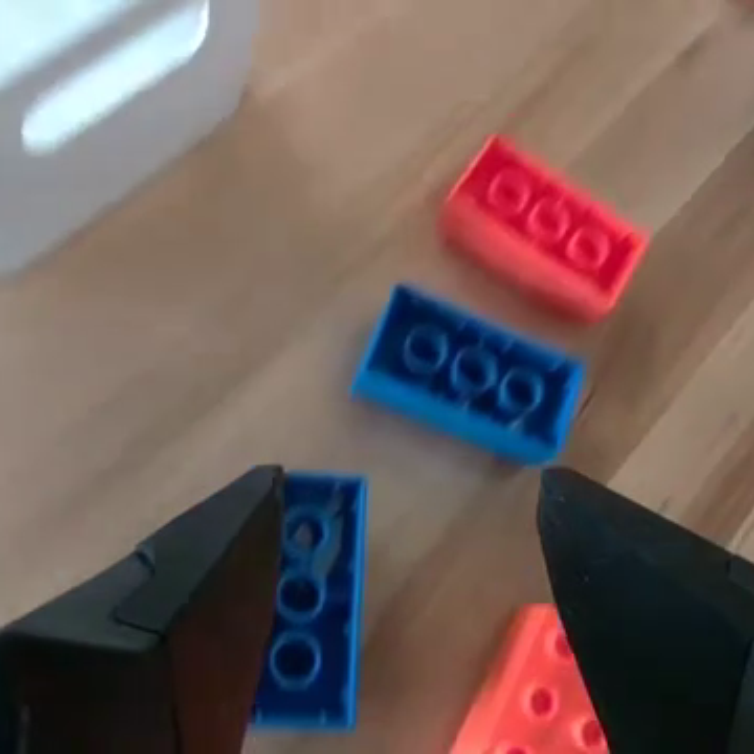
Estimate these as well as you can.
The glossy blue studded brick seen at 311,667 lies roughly 8.7 cm from the fingertips.
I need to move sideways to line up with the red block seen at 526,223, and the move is 4.4 cm right.
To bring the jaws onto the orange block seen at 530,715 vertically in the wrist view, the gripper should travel 8.8 cm down.
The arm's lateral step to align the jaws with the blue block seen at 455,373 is 1.7 cm right.
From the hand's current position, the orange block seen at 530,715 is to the right.
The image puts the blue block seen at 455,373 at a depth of 20.1 cm.
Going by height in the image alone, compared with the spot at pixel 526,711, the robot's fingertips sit higher.
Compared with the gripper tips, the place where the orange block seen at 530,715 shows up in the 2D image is lower.
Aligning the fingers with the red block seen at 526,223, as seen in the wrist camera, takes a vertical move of 2.9 cm up.
